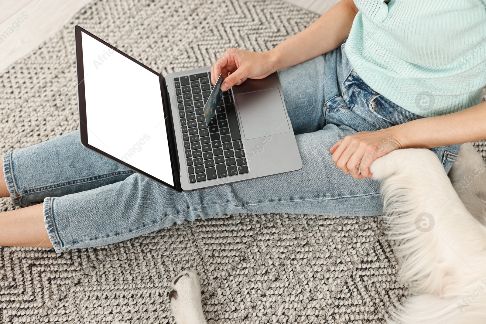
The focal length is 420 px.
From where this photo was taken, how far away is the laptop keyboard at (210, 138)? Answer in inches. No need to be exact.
30in
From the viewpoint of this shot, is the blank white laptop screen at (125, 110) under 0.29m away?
No
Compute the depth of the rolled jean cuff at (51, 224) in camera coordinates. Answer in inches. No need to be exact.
29in
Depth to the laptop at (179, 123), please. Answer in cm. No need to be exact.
78cm
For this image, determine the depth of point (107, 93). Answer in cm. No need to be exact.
70cm
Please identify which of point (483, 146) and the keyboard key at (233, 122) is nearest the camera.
The keyboard key at (233, 122)
